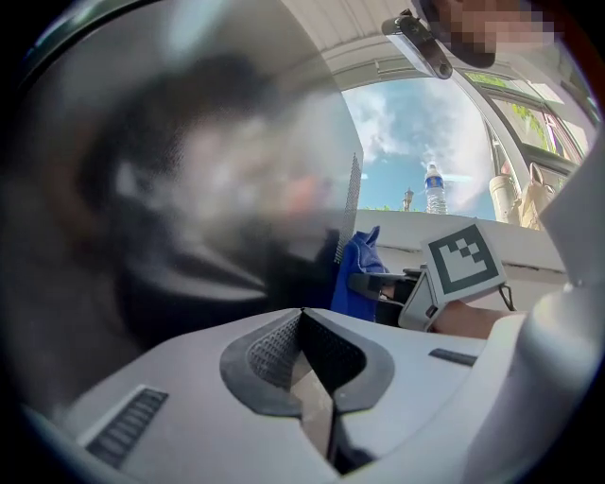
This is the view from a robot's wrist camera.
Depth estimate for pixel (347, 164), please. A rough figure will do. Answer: 0.21 meters
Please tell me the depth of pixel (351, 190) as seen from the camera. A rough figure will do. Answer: 0.23 meters
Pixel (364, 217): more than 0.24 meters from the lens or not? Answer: yes
